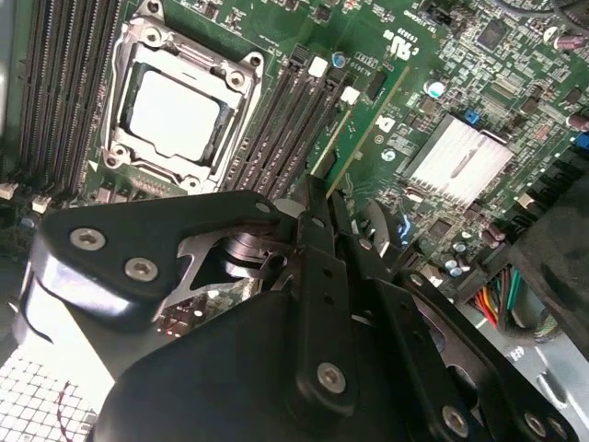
Question: I'm trying to figure out if the socket located at (177, 114) or the surface at (306, 223) is closer to the camera. Which?
Answer: The surface at (306, 223).

Question: How far is the surface at (104, 338) from the socket located at (177, 114)?
Answer: 0.158 metres.

Question: Could you check if the surface at (136, 118) is closer to the camera than 0.1 metres? Yes or no?
Answer: No.

